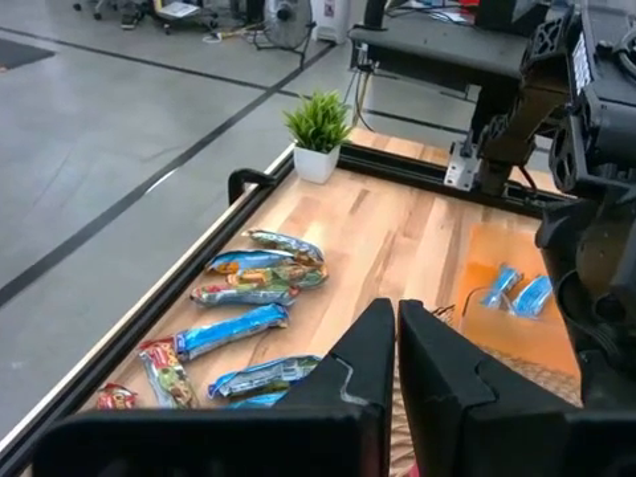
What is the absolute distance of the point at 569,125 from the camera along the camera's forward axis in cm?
24.4

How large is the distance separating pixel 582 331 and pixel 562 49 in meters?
0.264

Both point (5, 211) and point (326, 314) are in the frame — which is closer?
point (326, 314)

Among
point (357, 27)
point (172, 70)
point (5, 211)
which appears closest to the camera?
point (357, 27)

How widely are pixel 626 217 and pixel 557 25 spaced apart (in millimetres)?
283

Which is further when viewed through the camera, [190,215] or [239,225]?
[190,215]

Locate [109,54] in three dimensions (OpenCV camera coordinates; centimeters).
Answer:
(-160.5, -142.0, 346.6)

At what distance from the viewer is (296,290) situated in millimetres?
560

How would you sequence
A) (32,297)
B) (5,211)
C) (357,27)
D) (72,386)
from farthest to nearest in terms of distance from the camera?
(5,211)
(32,297)
(357,27)
(72,386)

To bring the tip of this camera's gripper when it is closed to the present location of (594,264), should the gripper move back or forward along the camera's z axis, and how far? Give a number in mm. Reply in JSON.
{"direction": "forward", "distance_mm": 86}

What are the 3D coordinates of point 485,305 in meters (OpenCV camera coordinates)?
(0.213, 0.085, 0.527)

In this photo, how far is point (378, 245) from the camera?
0.660 meters

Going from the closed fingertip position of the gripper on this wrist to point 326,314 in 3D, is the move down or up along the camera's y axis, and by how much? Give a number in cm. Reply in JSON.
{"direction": "down", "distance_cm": 7.8}

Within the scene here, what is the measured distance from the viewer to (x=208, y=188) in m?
2.187

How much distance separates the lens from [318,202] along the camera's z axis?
2.425 ft

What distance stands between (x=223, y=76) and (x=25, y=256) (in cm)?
200.5

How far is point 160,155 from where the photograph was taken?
7.871 ft

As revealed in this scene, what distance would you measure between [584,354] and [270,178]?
0.589m

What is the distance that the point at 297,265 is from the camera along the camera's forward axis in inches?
23.22

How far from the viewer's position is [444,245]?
0.665 metres

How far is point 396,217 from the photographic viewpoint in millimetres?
716

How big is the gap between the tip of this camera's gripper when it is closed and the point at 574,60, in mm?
327

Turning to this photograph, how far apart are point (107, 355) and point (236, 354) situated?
0.134 meters

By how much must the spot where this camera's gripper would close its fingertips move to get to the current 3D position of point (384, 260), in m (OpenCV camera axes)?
(0.080, 0.012, 0.525)

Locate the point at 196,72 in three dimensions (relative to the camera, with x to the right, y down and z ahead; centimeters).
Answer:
(-89.8, -124.4, 330.4)

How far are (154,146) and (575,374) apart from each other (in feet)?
7.949

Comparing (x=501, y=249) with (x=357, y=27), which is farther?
(x=357, y=27)
